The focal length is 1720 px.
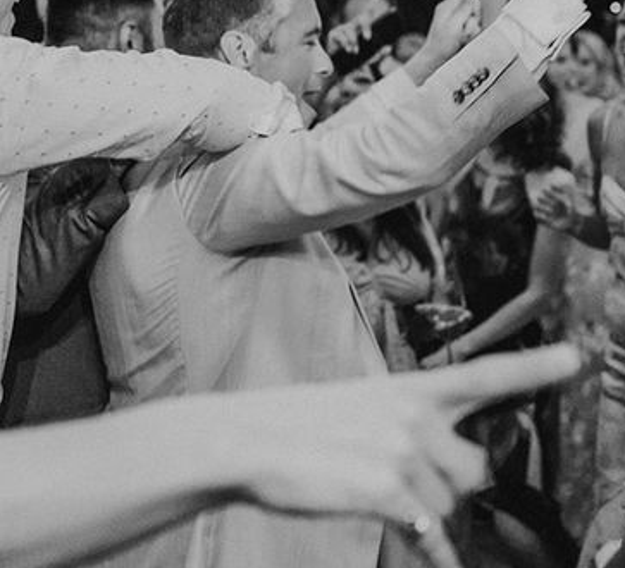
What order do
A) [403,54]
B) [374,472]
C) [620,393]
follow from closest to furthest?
1. [374,472]
2. [620,393]
3. [403,54]

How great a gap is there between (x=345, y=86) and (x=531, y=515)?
1.35 meters

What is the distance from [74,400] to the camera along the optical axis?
2.47 metres

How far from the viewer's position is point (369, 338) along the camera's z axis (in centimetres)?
220

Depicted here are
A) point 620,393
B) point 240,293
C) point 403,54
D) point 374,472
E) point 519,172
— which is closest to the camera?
point 374,472

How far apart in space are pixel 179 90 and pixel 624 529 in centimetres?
81

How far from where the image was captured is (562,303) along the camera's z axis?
4282 mm

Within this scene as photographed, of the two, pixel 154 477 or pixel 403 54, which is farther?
pixel 403 54

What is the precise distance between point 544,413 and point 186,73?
9.85ft

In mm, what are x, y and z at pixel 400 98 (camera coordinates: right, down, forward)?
(94, -199, 1844)

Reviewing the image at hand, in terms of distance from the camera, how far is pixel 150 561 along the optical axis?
2.12 metres

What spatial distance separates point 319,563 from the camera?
2.05 m

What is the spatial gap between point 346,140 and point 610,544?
643mm

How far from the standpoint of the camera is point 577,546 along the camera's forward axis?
3975 mm

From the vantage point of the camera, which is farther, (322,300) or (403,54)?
(403,54)

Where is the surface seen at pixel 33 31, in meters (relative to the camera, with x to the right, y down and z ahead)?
(-0.53, -0.48, 3.25)

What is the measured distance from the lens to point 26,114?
1.87 m

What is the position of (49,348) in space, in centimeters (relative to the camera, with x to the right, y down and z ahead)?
(-37, 9, 246)

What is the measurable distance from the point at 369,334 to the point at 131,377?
12.3 inches

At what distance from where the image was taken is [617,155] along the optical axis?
12.9 feet

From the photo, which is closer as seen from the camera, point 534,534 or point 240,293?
point 240,293

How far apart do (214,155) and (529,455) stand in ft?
9.47

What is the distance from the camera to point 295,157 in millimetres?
1895
